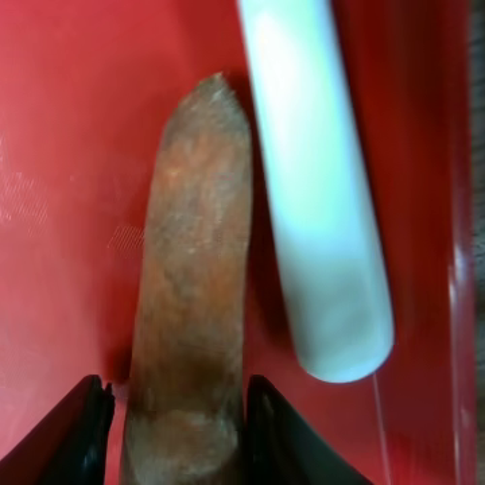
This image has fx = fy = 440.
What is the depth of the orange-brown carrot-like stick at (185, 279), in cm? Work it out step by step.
True size ≈ 1.9 cm
Endpoints: (141, 278), (245, 282)
Apparent size = √((245 - 141)² + (282 - 278)²) = 104 px
Depth = focal length · true size / apparent size = 440 · 1.9 / 104 = 8.0 cm
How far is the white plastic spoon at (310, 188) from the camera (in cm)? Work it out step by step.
True size ≈ 1.8 cm
Endpoints: (269, 195), (368, 179)
Apparent size = √((368 - 269)² + (195 - 179)²) = 100 px
Depth = focal length · true size / apparent size = 440 · 1.8 / 100 = 7.9 cm
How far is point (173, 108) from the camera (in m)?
0.080
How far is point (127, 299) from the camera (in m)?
0.095
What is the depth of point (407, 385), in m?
0.105
